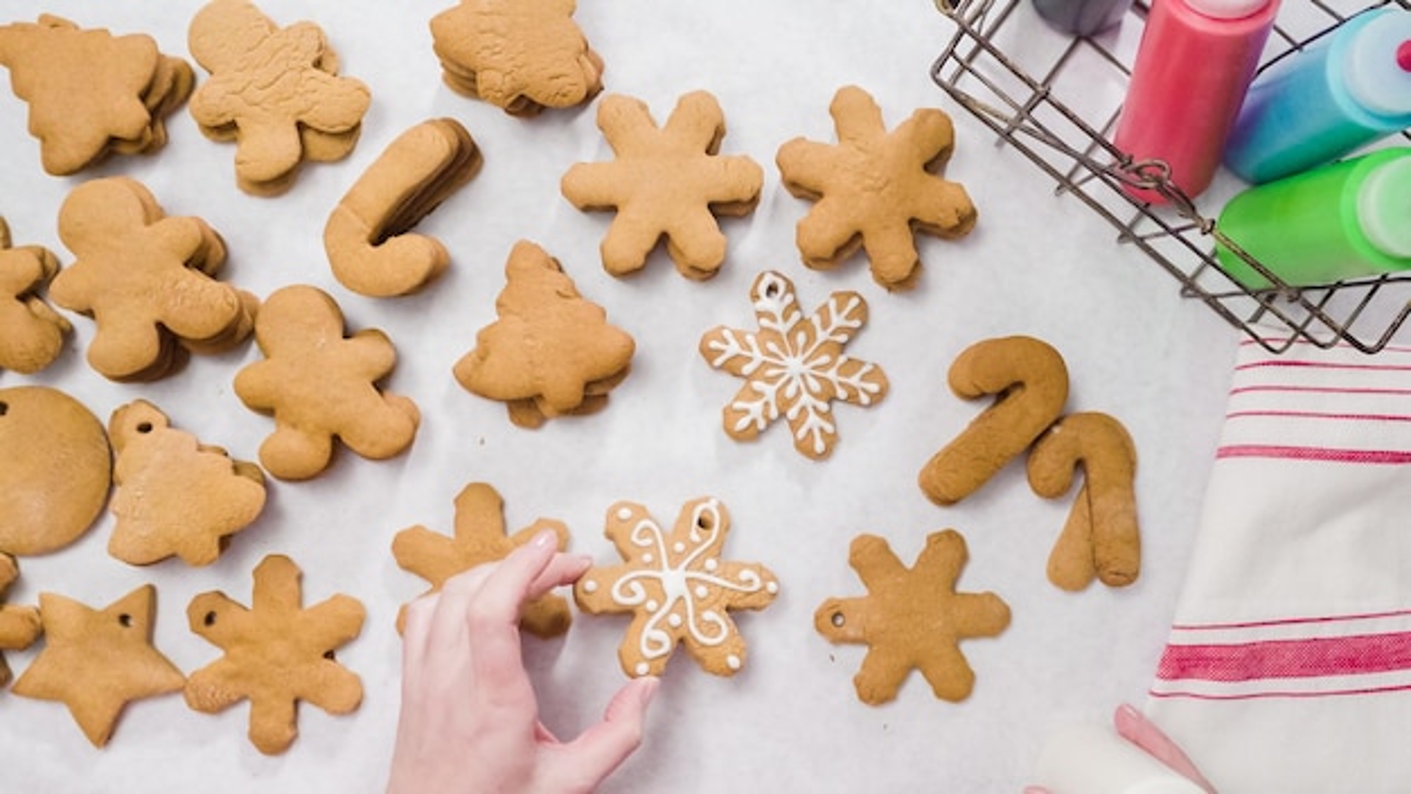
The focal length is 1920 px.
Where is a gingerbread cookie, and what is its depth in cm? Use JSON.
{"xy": [145, 280], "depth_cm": 71.4}
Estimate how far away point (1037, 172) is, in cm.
73.9
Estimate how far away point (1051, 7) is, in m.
0.719
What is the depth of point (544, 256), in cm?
72.5
